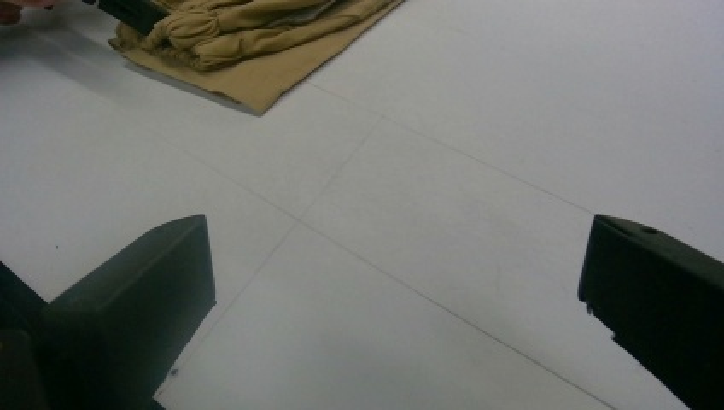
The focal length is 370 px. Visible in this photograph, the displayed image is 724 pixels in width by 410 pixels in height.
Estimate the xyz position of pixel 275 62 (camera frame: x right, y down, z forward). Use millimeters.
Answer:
(-62, -103, 268)

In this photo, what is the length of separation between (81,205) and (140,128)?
6.2 cm

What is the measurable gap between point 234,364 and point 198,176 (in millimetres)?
115

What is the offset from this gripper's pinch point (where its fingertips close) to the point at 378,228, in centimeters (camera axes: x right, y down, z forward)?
(0.1, 0.7, 9.6)

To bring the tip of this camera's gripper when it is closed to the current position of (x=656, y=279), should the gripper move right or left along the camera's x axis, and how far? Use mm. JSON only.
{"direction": "right", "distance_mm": 49}

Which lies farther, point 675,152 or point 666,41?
point 666,41

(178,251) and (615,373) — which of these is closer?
(178,251)

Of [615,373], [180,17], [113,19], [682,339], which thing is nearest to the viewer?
[682,339]

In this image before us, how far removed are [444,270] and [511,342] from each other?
46 mm

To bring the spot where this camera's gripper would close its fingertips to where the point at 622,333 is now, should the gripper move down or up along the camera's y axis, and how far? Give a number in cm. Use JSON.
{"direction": "down", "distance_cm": 2.2}

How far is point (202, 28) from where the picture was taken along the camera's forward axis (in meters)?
0.25

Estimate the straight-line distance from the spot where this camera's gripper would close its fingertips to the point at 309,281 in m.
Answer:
0.10

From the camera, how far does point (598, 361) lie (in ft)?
0.56

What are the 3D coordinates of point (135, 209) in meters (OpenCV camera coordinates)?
(-0.134, 0.003, 0.219)

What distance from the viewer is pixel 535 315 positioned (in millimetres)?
183

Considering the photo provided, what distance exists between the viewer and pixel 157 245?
72 millimetres

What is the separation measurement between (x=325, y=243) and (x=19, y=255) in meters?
0.17

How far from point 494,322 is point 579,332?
4.1 centimetres

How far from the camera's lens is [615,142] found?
0.23 metres

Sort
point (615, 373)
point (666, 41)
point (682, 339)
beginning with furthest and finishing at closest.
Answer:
point (666, 41) > point (615, 373) > point (682, 339)

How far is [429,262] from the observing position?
0.20m

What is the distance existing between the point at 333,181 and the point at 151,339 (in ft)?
0.54

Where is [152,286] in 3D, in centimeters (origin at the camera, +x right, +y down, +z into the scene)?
(-3.7, 1.5, 6.6)

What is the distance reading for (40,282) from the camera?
0.20 metres

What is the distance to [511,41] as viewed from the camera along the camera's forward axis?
284mm

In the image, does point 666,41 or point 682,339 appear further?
point 666,41

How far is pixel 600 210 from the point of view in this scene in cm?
21.1
